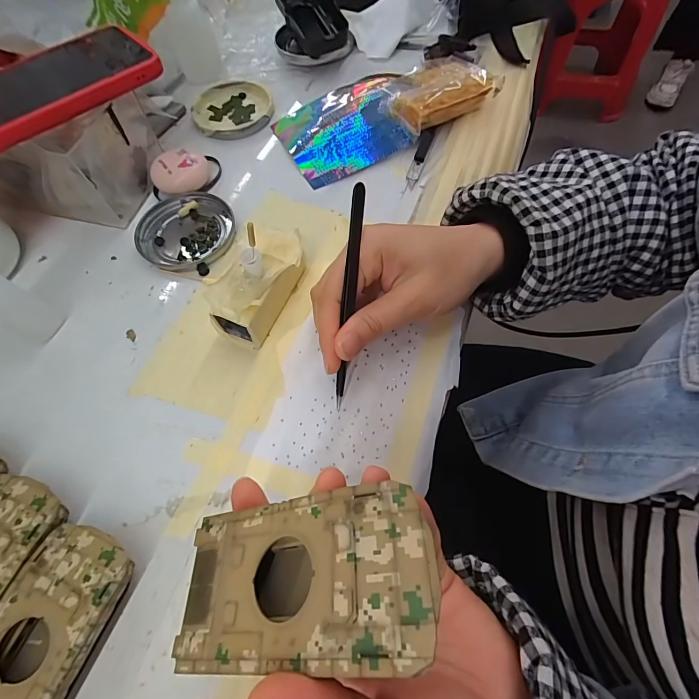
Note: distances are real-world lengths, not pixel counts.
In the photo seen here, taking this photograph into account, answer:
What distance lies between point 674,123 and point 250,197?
212.6cm

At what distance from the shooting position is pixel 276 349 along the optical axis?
26.3 centimetres

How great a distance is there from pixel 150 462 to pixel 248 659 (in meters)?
0.15

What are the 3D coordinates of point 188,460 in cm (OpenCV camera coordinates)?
(-10.0, 6.9, 23.3)

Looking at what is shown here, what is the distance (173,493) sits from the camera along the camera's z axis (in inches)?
8.86

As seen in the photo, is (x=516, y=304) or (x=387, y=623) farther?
(x=516, y=304)

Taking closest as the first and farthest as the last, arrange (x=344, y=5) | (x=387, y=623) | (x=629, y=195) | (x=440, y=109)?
(x=387, y=623) < (x=629, y=195) < (x=440, y=109) < (x=344, y=5)

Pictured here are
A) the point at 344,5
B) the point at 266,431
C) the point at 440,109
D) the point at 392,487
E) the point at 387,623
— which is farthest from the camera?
the point at 344,5

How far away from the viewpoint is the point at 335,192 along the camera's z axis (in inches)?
13.04

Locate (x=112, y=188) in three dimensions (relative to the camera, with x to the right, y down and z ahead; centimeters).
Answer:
(-19.4, -13.2, 30.5)

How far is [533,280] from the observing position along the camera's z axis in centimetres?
23.8

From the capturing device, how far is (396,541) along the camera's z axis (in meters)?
0.12

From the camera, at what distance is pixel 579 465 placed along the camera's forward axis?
0.25 m

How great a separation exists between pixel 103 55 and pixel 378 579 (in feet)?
1.65

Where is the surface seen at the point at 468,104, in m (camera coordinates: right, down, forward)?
(0.110, -0.228, 0.347)

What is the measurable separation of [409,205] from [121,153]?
9.50 inches

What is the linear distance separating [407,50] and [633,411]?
1.467 ft

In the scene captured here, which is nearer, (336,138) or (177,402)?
(177,402)

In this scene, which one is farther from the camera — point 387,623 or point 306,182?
point 306,182

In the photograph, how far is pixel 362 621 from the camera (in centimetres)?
10.6

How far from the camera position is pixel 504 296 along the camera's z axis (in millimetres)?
265

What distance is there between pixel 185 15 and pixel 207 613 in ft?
1.68

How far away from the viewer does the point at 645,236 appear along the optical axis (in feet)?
0.89
